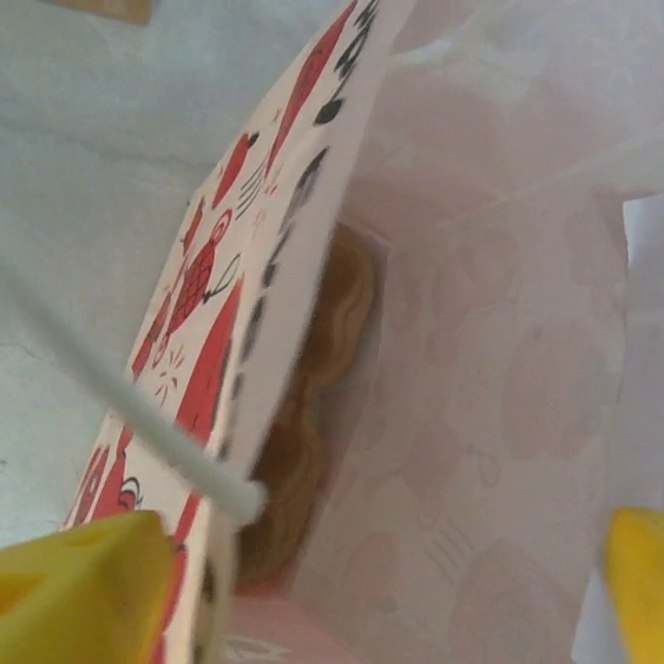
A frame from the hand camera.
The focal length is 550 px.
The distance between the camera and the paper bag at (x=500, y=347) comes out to 0.228 m.
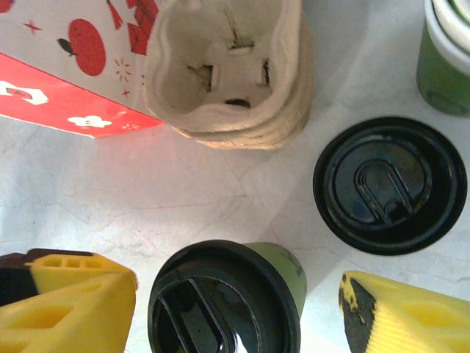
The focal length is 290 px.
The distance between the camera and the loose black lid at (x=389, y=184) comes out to 0.200 m.
